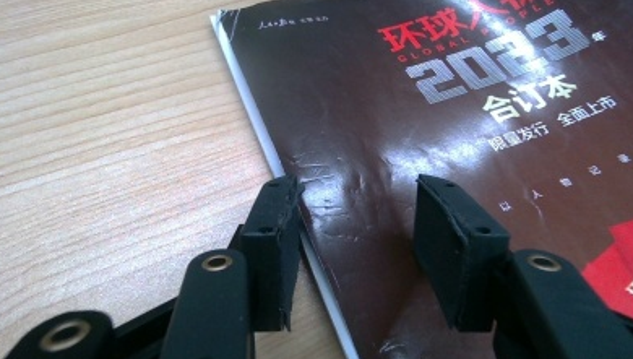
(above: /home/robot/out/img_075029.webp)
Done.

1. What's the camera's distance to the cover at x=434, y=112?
The cover at x=434, y=112 sits about 5.3 inches away.
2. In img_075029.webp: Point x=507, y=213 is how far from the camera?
I'd estimate 4.1 inches.
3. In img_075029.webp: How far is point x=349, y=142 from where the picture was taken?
Roughly 4.7 inches.
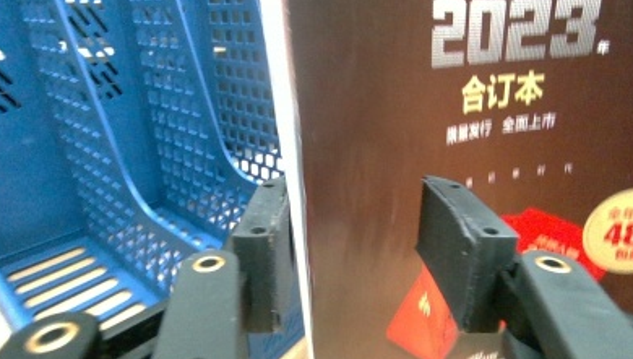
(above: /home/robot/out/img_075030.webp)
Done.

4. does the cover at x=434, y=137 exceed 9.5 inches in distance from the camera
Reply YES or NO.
NO
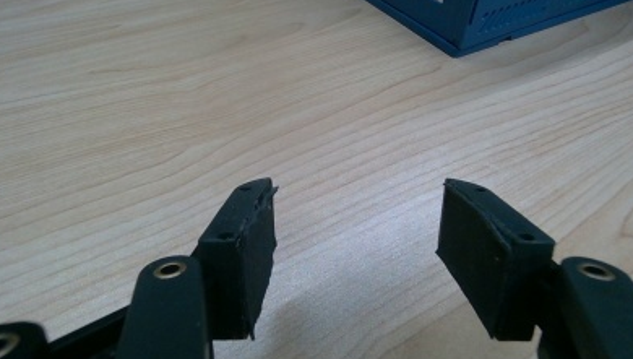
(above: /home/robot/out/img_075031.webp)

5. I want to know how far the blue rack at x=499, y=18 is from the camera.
Approximately 8.5 inches.
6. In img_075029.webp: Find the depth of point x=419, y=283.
Around 3.6 inches.
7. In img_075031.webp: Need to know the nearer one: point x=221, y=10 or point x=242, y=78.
Pretty sure it's point x=242, y=78.
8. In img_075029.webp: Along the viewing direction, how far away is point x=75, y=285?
It's roughly 3.9 inches from the lens.
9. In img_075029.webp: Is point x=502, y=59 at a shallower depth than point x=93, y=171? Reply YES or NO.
NO
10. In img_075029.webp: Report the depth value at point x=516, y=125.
Around 5.4 inches.
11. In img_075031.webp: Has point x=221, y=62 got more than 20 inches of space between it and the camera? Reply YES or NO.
NO
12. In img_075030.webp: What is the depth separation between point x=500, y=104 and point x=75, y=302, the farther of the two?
About 5.3 inches.
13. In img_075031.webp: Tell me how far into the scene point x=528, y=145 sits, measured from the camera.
6.6 inches or so.
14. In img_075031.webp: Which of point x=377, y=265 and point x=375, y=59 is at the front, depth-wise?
The nearer one is point x=377, y=265.
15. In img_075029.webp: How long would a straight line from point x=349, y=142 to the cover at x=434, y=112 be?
Straight line: 1.6 inches.
